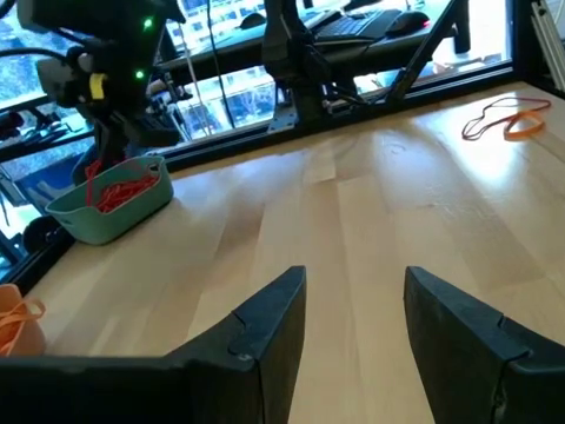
> Is the orange basket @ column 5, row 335 positioned to the left or right of the gripper in this frame?
Options: left | right
left
> Along the gripper's pointing direction, how far is the fingertip plane from the orange basket?
Options: 26.9 centimetres | 16.3 centimetres | 73.8 centimetres | 44.6 centimetres
16.3 centimetres
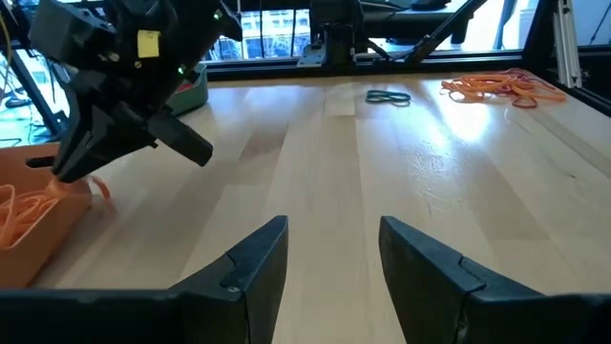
> Is the orange basket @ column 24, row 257 positioned to the left or right of the gripper in this frame?
Options: right | left
left
> Along the gripper's pointing direction, how far is the fingertip plane from the orange basket?
Options: 14.0 centimetres | 8.4 centimetres | 39.1 centimetres | 23.4 centimetres
8.4 centimetres
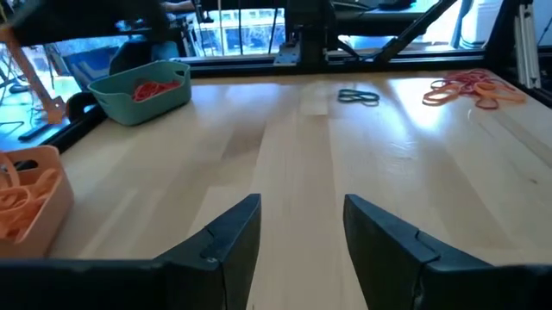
> Is the teal basket @ column 127, row 108 positioned to the left or right of the gripper in this frame?
Options: right | left
left
> Along the gripper's pointing direction, how far is the fingertip plane from the teal basket @ column 127, row 108?
Options: 32.1 centimetres | 66.0 centimetres | 15.6 centimetres | 7.6 centimetres
32.1 centimetres
